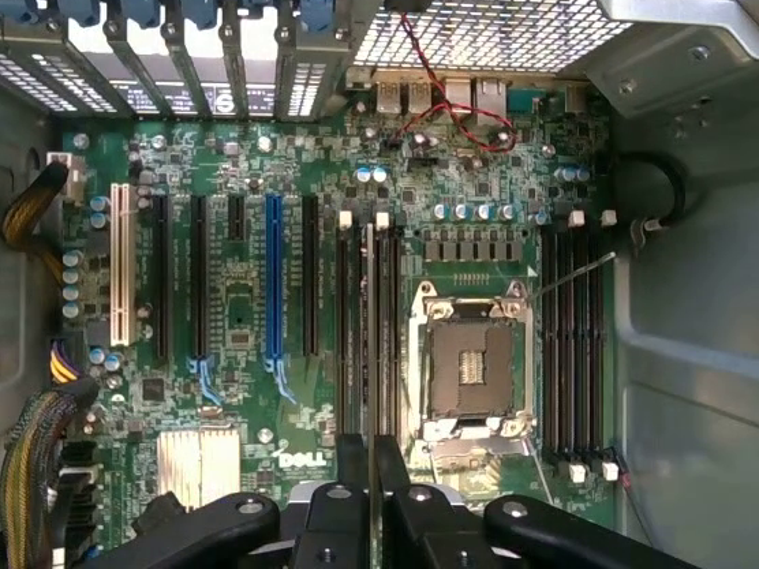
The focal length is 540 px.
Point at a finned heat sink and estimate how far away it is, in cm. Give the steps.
Location: (198, 464)
Opposite edges: (157, 465), (239, 465)
Apparent size = 239 - 157 = 82 px
True size ≈ 4.4 cm
Distance from the camera = focal length * true size / apparent size = 540 * 4.4 / 82 = 29.0 cm
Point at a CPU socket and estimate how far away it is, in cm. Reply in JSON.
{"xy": [473, 363], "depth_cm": 31.7}
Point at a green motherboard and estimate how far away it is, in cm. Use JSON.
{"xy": [243, 173], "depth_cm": 30.5}
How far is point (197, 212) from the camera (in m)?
0.29
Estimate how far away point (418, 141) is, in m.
0.30
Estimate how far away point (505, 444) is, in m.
0.31
